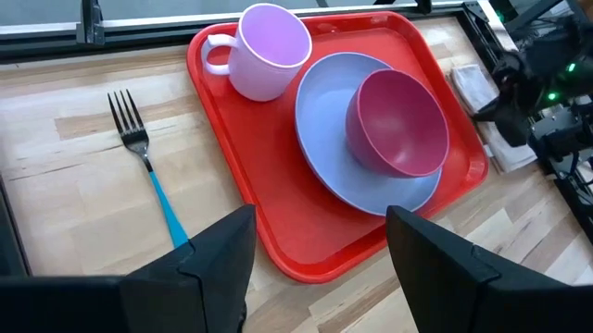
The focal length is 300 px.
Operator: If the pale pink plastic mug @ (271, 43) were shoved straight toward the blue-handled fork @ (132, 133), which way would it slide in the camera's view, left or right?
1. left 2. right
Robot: 1.
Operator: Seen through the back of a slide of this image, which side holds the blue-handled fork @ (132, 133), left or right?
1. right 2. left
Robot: 1.
